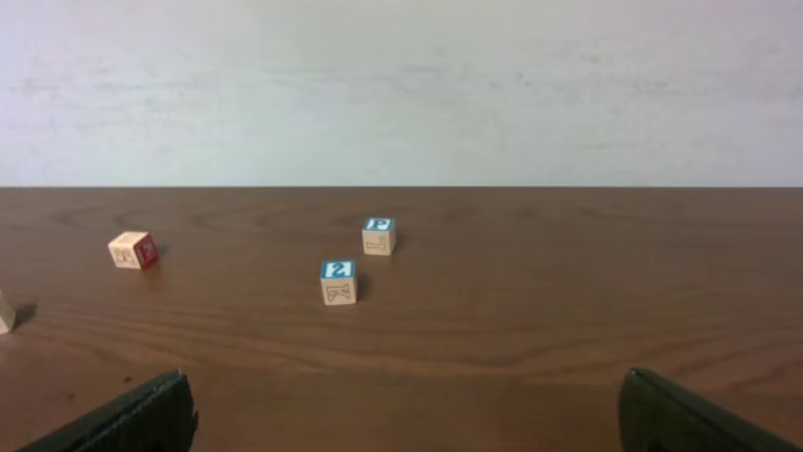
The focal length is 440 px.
Prompt: Measure the gap from the fingertips to the block at pixel column 339, row 270.
Response: 12.3 in

